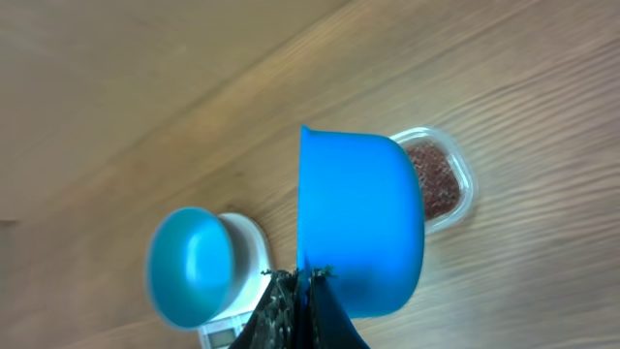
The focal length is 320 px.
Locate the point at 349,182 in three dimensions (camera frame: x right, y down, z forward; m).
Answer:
(0.014, 0.003, 0.107)

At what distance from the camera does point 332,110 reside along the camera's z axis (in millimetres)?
495

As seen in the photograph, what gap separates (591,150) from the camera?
1.115 feet

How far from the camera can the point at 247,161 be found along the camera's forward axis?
1.821 ft

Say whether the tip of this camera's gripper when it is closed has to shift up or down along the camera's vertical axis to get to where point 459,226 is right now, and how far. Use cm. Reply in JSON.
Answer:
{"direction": "down", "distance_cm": 3.1}

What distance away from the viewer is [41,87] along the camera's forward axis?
50.7 centimetres

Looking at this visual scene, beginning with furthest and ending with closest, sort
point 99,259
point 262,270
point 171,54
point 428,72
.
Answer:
point 99,259 > point 171,54 > point 262,270 > point 428,72

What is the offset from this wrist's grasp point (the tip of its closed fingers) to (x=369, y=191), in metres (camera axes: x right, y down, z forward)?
(0.021, -0.029, 0.011)

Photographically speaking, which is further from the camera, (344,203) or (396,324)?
(396,324)

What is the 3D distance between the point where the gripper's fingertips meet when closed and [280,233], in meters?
0.41

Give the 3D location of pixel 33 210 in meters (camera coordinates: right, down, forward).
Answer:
(-0.752, 0.104, 0.854)

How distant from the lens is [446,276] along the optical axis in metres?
0.38

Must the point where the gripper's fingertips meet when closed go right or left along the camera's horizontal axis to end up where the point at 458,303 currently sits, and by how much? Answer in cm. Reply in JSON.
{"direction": "right", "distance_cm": 17.9}

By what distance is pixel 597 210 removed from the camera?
12.93 inches

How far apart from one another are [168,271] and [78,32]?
14.73 inches

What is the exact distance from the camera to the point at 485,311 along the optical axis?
357 millimetres

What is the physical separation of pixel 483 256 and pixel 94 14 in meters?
0.59

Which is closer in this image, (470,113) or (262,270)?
(470,113)

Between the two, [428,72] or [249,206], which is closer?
[428,72]

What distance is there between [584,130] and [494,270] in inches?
7.30

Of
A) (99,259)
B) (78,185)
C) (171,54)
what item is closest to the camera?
(171,54)

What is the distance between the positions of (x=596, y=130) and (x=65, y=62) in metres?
0.71

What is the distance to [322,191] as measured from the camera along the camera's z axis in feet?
0.34

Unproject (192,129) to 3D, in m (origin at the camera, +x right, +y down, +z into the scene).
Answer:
(-0.233, -0.088, 0.635)

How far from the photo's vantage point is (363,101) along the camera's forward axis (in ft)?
1.55

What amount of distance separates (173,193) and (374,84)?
17.10 inches

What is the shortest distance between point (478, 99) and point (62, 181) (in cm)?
91.0
